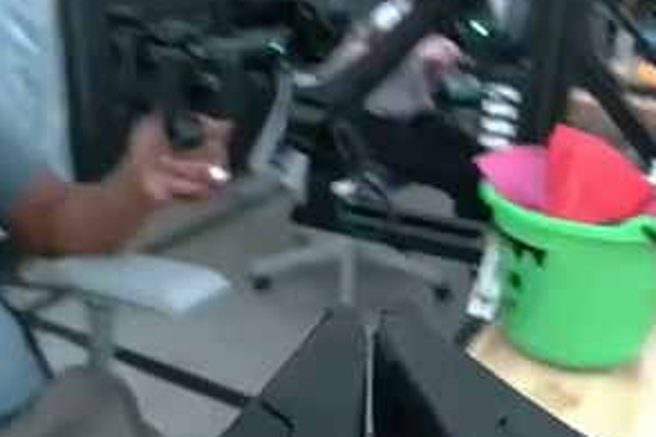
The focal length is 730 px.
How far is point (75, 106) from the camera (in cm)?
277.8
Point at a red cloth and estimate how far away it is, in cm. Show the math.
Location: (601, 191)
Edge pixels: (549, 173), (645, 179)
Span in the image = √((645 − 549)² + (179 − 173)²) = 96 px
Actual span ≈ 7.1 cm
Depth = focal length × actual span / span in the image = 730 × 7.1 / 96 = 54.0 cm
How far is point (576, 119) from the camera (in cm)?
68.1
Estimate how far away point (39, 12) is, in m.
2.584
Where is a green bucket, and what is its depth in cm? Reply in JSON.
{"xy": [587, 274], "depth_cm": 52.5}
